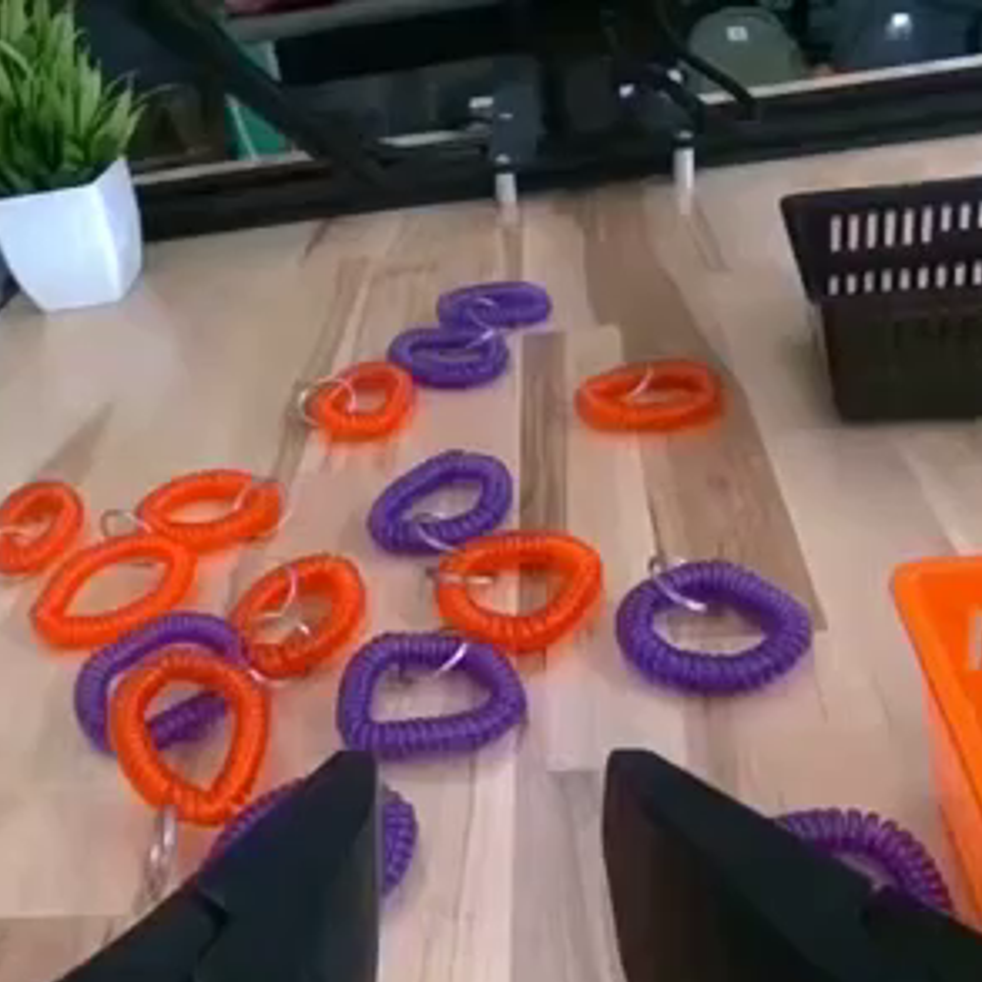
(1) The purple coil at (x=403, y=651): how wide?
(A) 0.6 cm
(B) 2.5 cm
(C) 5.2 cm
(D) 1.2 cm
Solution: (C) 5.2 cm
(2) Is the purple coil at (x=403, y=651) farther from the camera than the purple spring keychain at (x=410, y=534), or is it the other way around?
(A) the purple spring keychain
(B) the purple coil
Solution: (A) the purple spring keychain
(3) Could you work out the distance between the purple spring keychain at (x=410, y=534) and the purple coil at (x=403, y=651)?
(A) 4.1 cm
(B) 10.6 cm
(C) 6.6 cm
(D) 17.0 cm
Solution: (C) 6.6 cm
